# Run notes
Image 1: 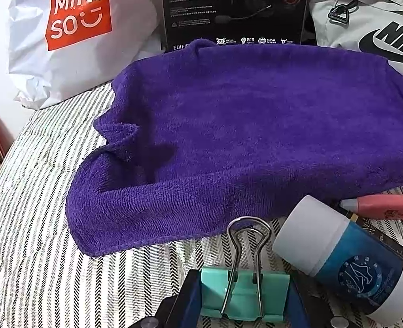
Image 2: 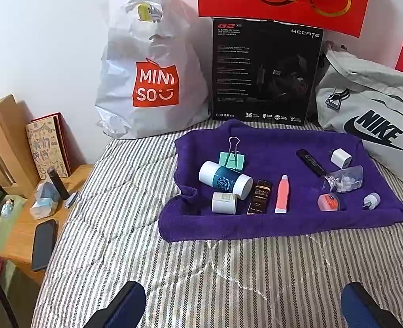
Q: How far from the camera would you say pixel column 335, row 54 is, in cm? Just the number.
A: 40.9
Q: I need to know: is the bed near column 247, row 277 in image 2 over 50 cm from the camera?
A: nope
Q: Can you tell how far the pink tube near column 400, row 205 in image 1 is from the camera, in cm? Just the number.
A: 11.3
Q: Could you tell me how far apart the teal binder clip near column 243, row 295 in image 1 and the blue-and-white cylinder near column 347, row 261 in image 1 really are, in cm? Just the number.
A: 5.0
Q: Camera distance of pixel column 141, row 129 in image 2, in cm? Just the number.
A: 49.2
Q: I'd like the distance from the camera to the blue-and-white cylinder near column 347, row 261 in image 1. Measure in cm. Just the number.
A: 8.4
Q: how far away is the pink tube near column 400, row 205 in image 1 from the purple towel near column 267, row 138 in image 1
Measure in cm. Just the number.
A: 11.1
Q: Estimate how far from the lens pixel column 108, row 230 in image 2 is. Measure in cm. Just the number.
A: 33.8
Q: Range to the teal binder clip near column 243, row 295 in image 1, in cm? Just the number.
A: 9.7
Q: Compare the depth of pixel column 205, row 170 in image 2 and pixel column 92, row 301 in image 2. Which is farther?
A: pixel column 205, row 170 in image 2
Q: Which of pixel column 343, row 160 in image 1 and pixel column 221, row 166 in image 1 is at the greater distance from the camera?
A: pixel column 221, row 166 in image 1
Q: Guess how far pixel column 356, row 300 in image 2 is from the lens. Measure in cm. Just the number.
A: 7.4
